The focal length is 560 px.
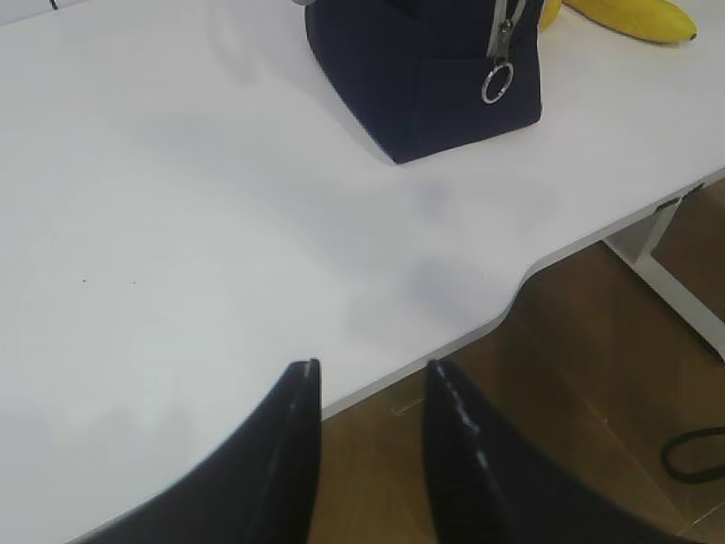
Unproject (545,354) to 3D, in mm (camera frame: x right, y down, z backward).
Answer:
(393, 217, -1204)

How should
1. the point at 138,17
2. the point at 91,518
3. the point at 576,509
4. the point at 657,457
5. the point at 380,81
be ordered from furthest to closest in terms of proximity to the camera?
the point at 657,457 > the point at 138,17 > the point at 380,81 > the point at 91,518 > the point at 576,509

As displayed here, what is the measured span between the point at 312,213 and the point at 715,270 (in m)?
1.24

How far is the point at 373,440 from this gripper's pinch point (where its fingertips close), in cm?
102.1

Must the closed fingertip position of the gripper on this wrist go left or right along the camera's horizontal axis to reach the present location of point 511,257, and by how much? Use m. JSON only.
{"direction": "right", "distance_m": 0.103}

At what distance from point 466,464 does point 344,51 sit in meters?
0.44

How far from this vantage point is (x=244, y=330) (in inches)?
14.47

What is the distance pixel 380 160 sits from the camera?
18.16 inches

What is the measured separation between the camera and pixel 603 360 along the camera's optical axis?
119.0 cm

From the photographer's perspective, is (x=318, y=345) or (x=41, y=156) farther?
(x=41, y=156)

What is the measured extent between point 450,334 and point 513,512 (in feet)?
0.97

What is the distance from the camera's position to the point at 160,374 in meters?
0.35

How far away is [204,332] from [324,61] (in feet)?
0.95

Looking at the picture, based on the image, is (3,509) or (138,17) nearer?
(3,509)

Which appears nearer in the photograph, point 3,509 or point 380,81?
point 3,509

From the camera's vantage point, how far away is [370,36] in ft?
1.38

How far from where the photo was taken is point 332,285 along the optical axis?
0.39 m

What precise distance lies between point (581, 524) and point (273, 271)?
0.34 m

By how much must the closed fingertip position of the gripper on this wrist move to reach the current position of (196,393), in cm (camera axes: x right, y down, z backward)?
(-10.3, 5.4, -22.0)

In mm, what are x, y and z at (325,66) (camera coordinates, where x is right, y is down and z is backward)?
(-35, -176, -526)

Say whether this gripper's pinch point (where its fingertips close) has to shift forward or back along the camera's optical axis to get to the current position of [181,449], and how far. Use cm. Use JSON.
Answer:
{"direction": "forward", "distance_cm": 20.0}

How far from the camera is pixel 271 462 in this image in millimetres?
79

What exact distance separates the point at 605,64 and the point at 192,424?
1.551 feet

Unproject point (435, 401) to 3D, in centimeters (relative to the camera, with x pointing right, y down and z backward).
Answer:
(1.3, 2.7, -10.2)

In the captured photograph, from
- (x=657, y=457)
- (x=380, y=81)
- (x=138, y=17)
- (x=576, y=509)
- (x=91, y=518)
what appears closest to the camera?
(x=576, y=509)

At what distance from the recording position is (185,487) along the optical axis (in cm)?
7.3

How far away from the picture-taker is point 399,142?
441mm
